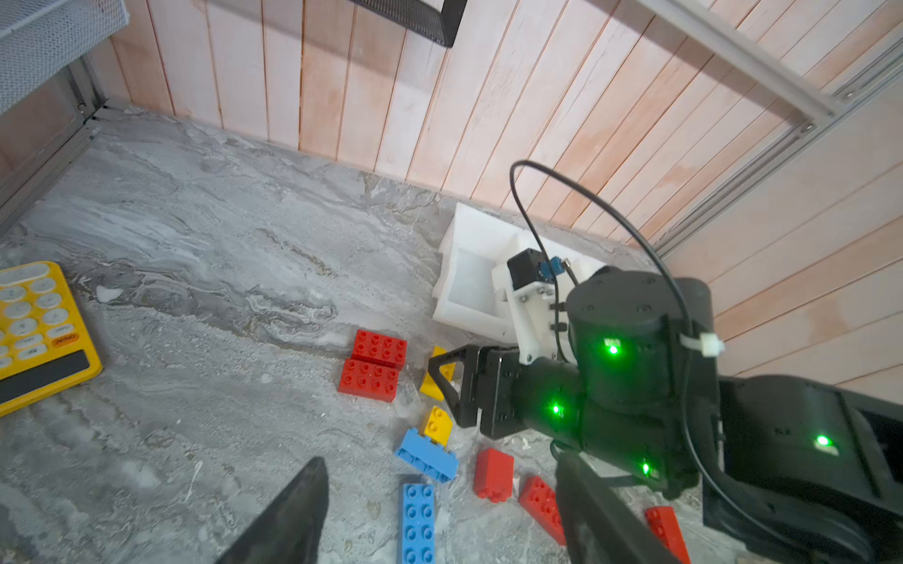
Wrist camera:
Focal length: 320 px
Input: The blue brick seen at (x=418, y=504): how far above or below the gripper axis, as the wrist camera sees it in centimetres? Roughly is fine. Use signs: + is down.
Output: 23
Input: to reach the blue brick seen at (x=418, y=504) do the jaws go right?
Output: no
Input: what's the forward distance to the yellow lego seen at (x=437, y=427) from the fingertips along the gripper's axis
In centimetres, please. Roughly is fine.
Output: 19
Input: Is the blue brick seen at (x=418, y=504) beyond where the jaws end up after a 25 cm advance along their pointing direction?
Output: no
Input: Teleop check — nudging the hand 10 cm forward, would it still be short of the blue lego seen at (x=424, y=455)?
Output: yes
Input: Is the blue lego seen at (x=424, y=455) to the gripper's left or to its right?
Output: left
